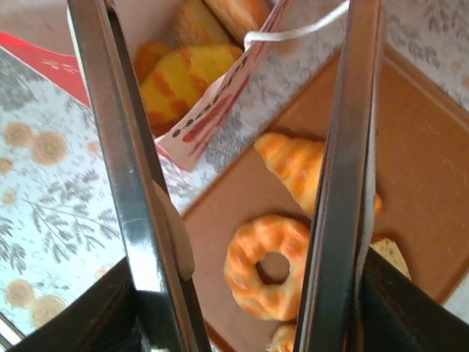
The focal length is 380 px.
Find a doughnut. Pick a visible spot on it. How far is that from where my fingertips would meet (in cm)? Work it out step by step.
Where the fingertips would meet: pixel (249, 256), depth ~ 9.6 cm
Doughnut: pixel (271, 233), depth ~ 40.0 cm
Forward = object depth - fingertip depth = 40.0 - 9.6 = 30.4 cm
Right of the fingertips ~ 3.0 cm
Down from the fingertips ~ 7.7 cm
Total distance = sqrt(forward**2 + right**2 + down**2) = sqrt(30.4**2 + 3.0**2 + 7.7**2) = 31.5 cm
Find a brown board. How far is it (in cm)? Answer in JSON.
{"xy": [450, 183], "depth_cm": 43.8}
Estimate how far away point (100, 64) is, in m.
0.08
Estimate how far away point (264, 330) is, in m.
0.40
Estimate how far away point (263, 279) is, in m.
0.41
